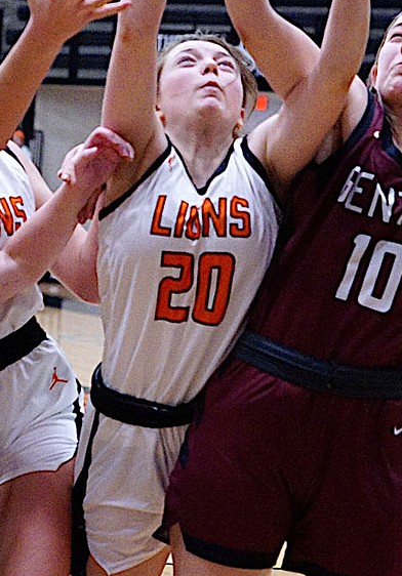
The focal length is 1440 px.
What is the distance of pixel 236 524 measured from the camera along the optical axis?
9.80 feet

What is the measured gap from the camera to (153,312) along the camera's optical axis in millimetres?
3165

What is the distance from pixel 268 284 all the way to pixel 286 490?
1.47ft

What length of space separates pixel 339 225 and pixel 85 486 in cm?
82

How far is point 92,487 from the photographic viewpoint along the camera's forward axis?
3217 millimetres

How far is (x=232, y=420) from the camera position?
9.95 ft

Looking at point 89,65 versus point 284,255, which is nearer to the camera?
point 284,255

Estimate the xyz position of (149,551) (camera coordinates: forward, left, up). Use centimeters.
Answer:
(322, 12, -59)

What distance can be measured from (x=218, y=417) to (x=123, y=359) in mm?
294

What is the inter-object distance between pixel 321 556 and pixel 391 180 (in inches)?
31.6

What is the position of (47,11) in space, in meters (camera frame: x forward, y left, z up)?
(2.93, 0.31, 0.56)

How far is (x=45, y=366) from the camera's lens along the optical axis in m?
3.41

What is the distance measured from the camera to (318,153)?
10.3 feet

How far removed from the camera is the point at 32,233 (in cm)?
323

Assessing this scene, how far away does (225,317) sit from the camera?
10.4 ft

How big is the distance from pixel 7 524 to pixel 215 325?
2.11ft

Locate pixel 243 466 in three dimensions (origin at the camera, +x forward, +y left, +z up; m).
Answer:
(3.00, -0.09, -0.37)

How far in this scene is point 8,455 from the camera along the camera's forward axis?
10.7ft

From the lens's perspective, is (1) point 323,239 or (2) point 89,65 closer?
(1) point 323,239

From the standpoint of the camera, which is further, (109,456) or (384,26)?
(384,26)

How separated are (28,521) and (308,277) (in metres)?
0.82
